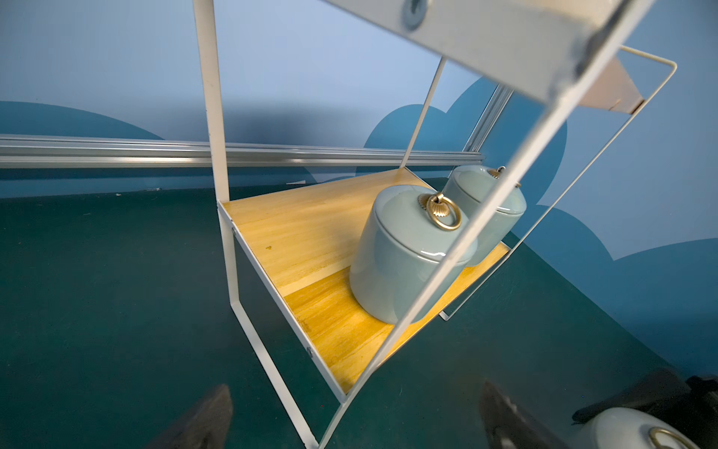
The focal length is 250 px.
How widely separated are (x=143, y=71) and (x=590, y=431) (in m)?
0.65

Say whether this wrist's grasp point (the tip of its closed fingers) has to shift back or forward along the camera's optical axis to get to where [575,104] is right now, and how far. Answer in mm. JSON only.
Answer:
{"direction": "back", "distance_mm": 49}

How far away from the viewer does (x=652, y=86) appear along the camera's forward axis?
52.0 centimetres

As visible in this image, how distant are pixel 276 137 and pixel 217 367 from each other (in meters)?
0.40

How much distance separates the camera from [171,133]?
42.4cm

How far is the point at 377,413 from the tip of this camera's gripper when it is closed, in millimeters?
252

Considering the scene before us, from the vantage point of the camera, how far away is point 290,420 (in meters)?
0.27

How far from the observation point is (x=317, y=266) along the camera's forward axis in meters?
0.22

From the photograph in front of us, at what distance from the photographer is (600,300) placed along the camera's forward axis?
63.1cm

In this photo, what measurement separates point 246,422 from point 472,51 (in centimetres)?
32.7

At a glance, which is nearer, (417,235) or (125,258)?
(417,235)

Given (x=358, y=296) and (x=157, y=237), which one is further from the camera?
(x=157, y=237)

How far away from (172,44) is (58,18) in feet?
0.36

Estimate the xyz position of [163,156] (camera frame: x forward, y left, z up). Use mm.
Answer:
(393, 301, 125)

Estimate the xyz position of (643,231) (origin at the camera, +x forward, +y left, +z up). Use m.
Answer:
(0.558, -0.643, 0.024)

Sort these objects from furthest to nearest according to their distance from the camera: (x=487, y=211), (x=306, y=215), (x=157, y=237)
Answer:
1. (x=157, y=237)
2. (x=306, y=215)
3. (x=487, y=211)

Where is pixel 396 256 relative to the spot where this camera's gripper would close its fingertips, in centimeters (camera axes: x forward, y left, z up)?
(5.9, -2.5, 4.2)

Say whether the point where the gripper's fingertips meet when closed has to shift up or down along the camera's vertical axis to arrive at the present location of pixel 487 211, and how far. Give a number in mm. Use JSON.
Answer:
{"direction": "up", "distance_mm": 58}

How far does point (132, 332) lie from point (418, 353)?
0.36 meters

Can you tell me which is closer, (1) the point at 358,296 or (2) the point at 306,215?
(1) the point at 358,296

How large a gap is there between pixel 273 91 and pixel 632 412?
23.71 inches

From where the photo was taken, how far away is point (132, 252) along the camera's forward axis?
348mm

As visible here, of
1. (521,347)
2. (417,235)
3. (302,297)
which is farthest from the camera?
(521,347)

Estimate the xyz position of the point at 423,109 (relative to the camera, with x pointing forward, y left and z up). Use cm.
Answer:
(35.5, -9.7, 17.5)

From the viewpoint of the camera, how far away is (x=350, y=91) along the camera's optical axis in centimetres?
52.8

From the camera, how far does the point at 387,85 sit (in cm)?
56.1

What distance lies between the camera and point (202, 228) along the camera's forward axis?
410 millimetres
